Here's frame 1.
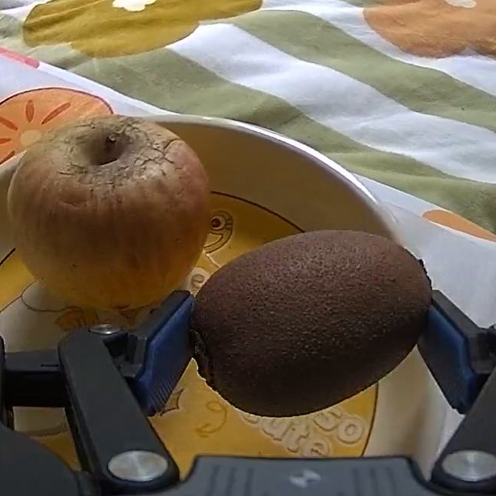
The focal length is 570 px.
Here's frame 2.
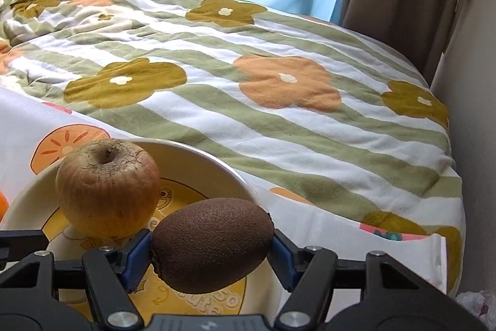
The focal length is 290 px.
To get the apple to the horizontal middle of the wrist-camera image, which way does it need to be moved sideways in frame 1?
right
